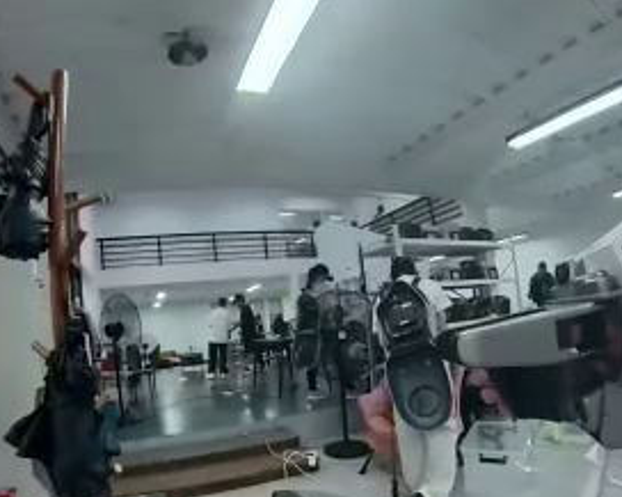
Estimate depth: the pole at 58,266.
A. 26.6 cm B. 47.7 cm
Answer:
B
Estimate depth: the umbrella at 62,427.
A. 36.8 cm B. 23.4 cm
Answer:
A
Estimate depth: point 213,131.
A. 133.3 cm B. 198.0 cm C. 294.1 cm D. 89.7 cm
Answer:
C
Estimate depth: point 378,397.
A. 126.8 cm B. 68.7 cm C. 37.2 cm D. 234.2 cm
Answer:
D
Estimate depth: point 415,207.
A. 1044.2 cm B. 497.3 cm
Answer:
B
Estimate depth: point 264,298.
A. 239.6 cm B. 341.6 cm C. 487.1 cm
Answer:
C
